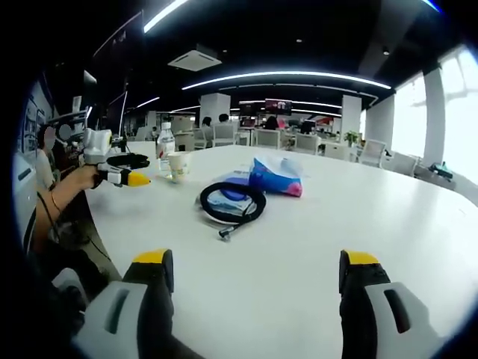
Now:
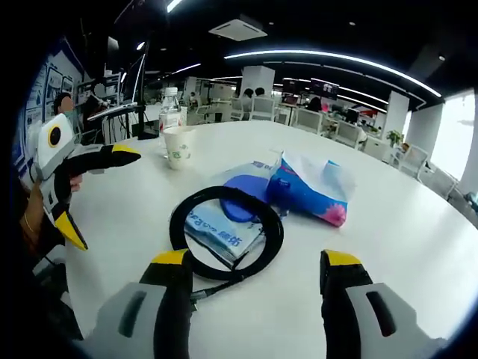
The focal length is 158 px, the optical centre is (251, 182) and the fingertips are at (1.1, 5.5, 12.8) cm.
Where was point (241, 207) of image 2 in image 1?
[236, 192]
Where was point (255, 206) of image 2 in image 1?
[245, 189]
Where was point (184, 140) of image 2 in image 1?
[185, 160]
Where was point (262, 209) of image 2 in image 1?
[250, 190]
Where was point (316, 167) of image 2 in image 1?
[276, 161]
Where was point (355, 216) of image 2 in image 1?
[311, 190]
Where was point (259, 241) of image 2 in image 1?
[252, 205]
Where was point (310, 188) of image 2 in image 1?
[275, 174]
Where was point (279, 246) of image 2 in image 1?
[264, 206]
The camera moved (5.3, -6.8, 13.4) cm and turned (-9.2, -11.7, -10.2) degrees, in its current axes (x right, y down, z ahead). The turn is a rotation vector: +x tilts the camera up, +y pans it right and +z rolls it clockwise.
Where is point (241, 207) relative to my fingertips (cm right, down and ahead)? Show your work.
Same point in image 1: (236, 192)
Lens distortion: small
Without the rotation = (236, 192) rotated by (9.2, 11.7, 10.2) degrees = (269, 167)
Parallax in y = 167 - 207 = -40 px
Pixels from centre = 167 - 182 = -15 px
Depth = (focal length · move down - pixels from centre · move ahead) / parallax = (158 · (-6.8) - (-15) · 13.4) / (-40) = (-1074.4 - (-201)) / (-40) = -873.4 / (-40) = 21.8 cm
Right of the camera = (x - centre x) · depth / focal length = (241 - 251) · 21.8 / 158 = -1.4 cm
Down from the camera = (y - centre y) · depth / focal length = (207 - 182) · 21.8 / 158 = 3.4 cm
Offset = (right, down, depth) - fingertips = (-1.4, 3.4, 21.8) - (1.1, 5.5, 12.8) = (-2.5, -2.1, 9.0) cm
Is that point where the fingertips would close? no
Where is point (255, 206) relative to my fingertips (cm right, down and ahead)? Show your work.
Same point in image 1: (245, 189)
Lens distortion: small
Without the rotation = (245, 189) rotated by (9.2, 11.7, 10.2) degrees = (279, 165)
Parallax in y = 165 - 206 = -41 px
Pixels from centre = 165 - 182 = -17 px
Depth = (focal length · move down - pixels from centre · move ahead) / parallax = (158 · (-6.8) - (-17) · 13.4) / (-41) = (-1074.4 - (-227.8)) / (-41) = -846.6 / (-41) = 20.6 cm
Right of the camera = (x - centre x) · depth / focal length = (255 - 251) · 20.6 / 158 = 0.5 cm
Down from the camera = (y - centre y) · depth / focal length = (206 - 182) · 20.6 / 158 = 3.1 cm
Offset = (right, down, depth) - fingertips = (0.5, 3.1, 20.6) - (1.1, 5.5, 12.8) = (-0.6, -2.4, 7.8) cm
Is that point where the fingertips would close? no
